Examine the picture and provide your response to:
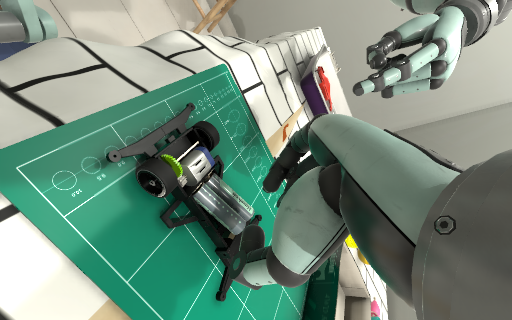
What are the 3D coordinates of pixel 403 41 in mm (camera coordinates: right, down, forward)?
(169, -136, 266)

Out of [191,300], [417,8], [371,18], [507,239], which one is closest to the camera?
[507,239]

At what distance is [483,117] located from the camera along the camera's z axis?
1.280 meters

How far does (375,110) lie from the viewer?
1569 mm

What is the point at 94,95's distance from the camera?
15.2 cm

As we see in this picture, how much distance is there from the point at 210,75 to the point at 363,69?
1514 mm

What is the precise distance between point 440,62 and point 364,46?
1392 mm

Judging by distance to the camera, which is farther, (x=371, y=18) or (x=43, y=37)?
(x=371, y=18)

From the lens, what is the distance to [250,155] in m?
0.265

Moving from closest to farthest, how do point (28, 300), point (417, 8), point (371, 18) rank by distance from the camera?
1. point (28, 300)
2. point (417, 8)
3. point (371, 18)

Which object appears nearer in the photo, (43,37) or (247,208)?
(247,208)

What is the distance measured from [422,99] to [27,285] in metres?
1.800

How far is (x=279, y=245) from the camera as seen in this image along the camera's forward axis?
0.100 m

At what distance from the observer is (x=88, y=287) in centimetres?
12.0

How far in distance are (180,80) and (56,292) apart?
6.45 inches

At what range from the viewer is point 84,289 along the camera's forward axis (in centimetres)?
11.8

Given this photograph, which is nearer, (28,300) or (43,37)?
(28,300)

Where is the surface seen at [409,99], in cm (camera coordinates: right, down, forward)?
(96.7, -38.1, 146.1)

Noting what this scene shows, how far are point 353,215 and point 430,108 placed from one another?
1764 millimetres

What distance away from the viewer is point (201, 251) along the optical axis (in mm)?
180

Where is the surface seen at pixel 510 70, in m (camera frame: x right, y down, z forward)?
(1.340, -0.471, 1.221)

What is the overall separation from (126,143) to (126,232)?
0.056 metres

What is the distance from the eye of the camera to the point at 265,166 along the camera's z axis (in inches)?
11.31
